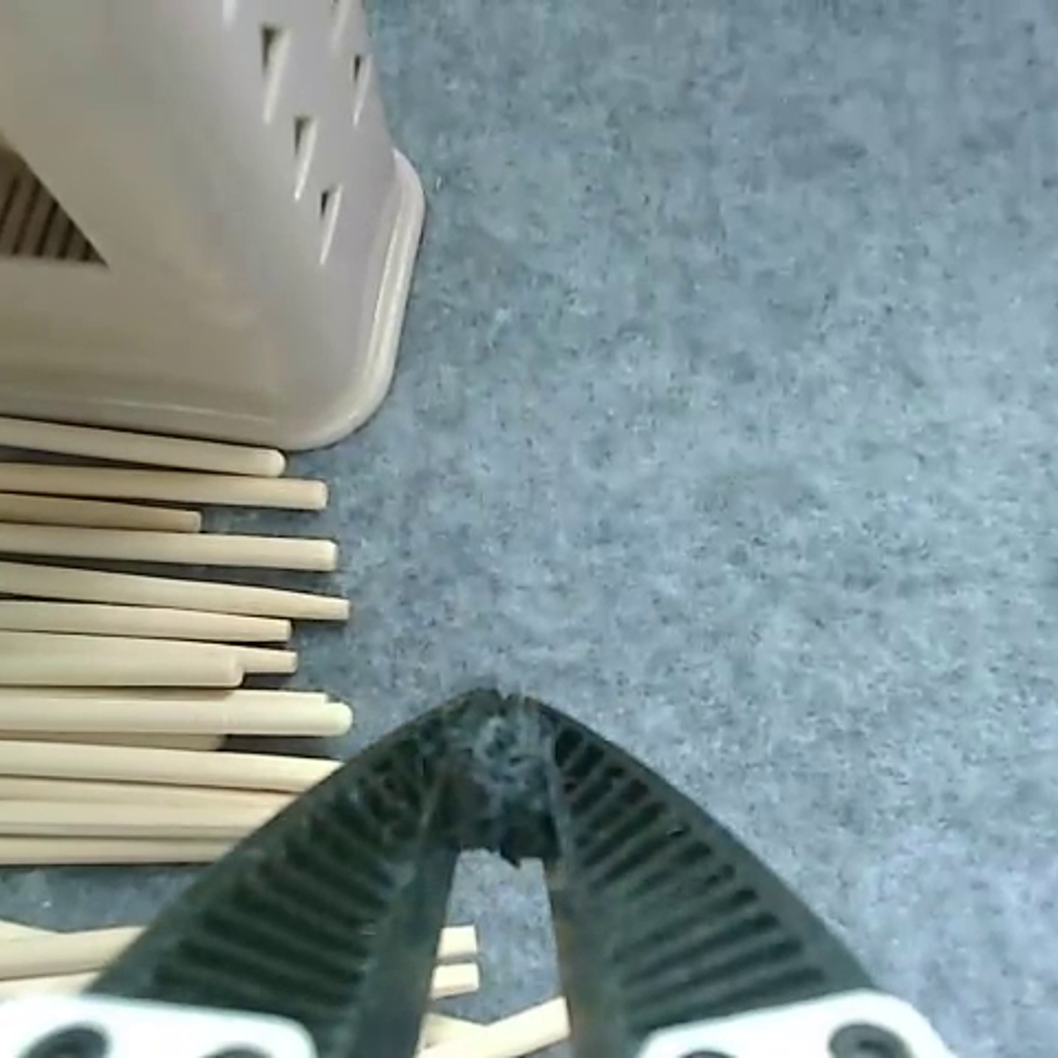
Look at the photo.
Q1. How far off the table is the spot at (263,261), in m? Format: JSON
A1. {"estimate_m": 0.054}

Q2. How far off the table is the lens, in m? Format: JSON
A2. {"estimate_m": 0.178}

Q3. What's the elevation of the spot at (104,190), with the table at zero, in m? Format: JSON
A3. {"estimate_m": 0.075}

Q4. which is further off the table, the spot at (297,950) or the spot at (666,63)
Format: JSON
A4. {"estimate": "spot at (297,950)"}

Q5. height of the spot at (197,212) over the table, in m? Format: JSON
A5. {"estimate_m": 0.068}

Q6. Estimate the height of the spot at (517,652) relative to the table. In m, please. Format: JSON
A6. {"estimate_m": 0.000}

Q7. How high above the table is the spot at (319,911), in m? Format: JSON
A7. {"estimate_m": 0.083}

